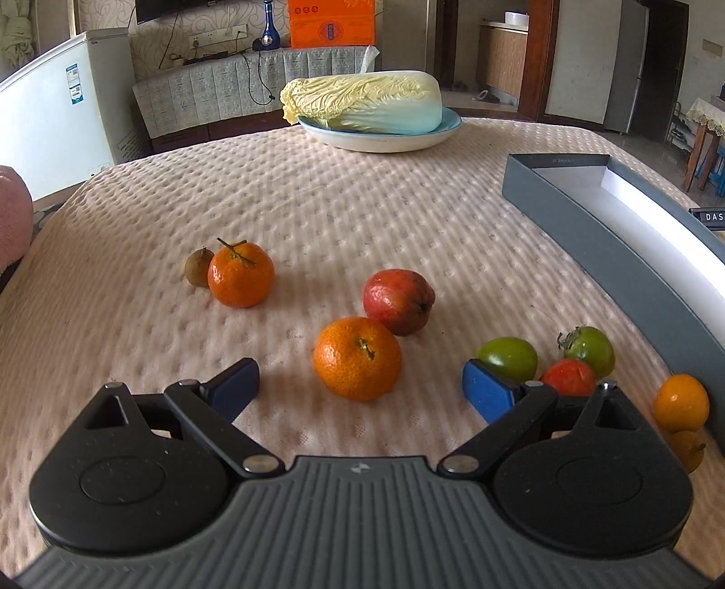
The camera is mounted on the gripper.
The camera is separated from the spot at pixel [224, 299] by 18.0 cm.
The scene depth at the spot at pixel [268, 160] is 35.2 cm.
The range from the camera to the spot at pixel [266, 364] is 16.4 cm.
For the spot at pixel [393, 416] versus the spot at pixel [544, 115], the deeper object is the spot at pixel [544, 115].
The estimated depth of the spot at pixel [148, 217] from the camera is 27.0 cm.
